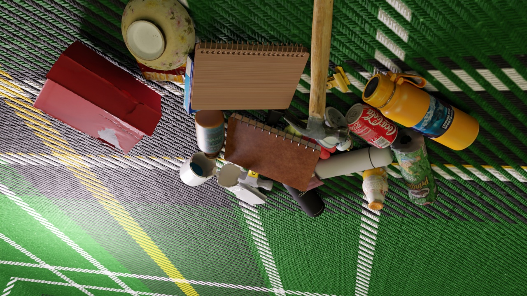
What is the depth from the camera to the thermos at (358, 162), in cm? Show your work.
Edges: (314, 170), (392, 153)
Real span across the line of sight: about 19.7 cm
Apparent span = sqrt((392 - 314)^2 + (170 - 153)^2) = 80 px
Focal length: about 380 px
Distance = focal length * real span / apparent span = 380 * 19.7 / 80 = 93.6 cm
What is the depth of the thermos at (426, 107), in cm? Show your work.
Edges: (368, 80), (477, 134)
Real span across the line of sight: about 24.1 cm
Apparent span = sqrt((477 - 368)^2 + (134 - 80)^2) = 122 px
Distance = focal length * real span / apparent span = 380 * 24.1 / 122 = 75.1 cm
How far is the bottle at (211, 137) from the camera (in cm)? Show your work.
Edges: (211, 109), (211, 158)
Real span across the line of sight: about 11.8 cm
Apparent span = 158 - 109 = 49 px
Distance = focal length * real span / apparent span = 380 * 11.8 / 49 = 91.5 cm
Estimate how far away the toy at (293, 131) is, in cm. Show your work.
Edges: (284, 128), (334, 152)
Real span across the line of sight: about 13.0 cm
Apparent span = sqrt((334 - 284)^2 + (152 - 128)^2) = 55 px
Distance = focal length * real span / apparent span = 380 * 13.0 / 55 = 89.8 cm
